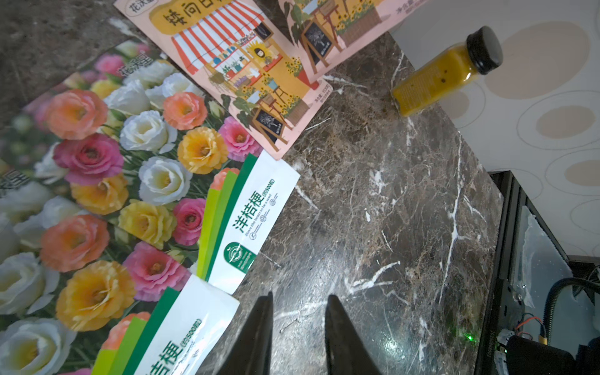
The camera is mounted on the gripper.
> Which side of the yellow jar, right or left as the camera sees it, would you poke so that it slides closer to the striped-awning seed packet at (219, 38)?
right
> Which way would a fan aimed from the yellow jar at the striped-awning seed packet at (219, 38) push the air, left or right as seen by the camera?
left
